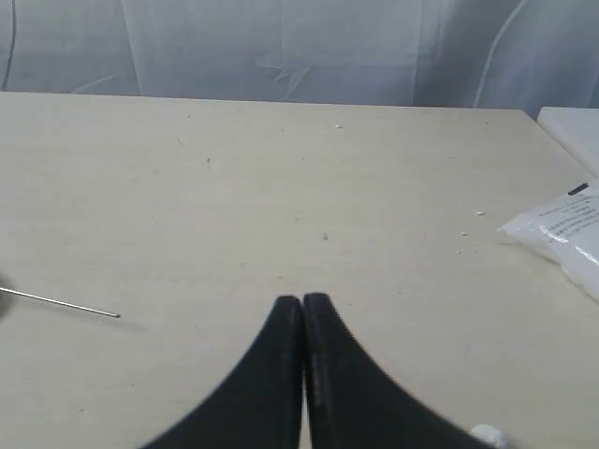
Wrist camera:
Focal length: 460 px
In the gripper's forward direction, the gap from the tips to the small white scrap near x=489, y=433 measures 0.102 m.
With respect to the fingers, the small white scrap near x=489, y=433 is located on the right.
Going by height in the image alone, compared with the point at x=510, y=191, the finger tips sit lower.
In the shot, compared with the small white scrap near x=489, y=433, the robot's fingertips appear higher.
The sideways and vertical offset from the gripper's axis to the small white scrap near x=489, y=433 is 0.109 m to the right and 0.142 m down.
